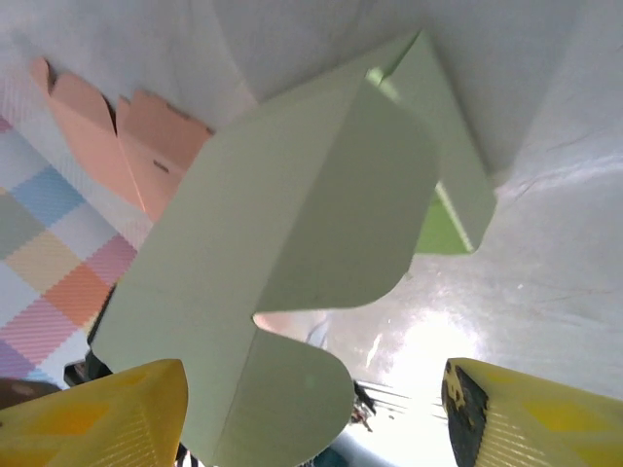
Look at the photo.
Between the spot at x=619, y=236 and the spot at x=549, y=254, the lens is nearest to the spot at x=619, y=236.
Taking depth into account, the spot at x=621, y=274 and the spot at x=539, y=170 are 76mm apart.
In this image, the depth of the spot at x=282, y=89 is roughly 251mm.
In camera coordinates, the spot at x=539, y=170 has a depth of 191mm.
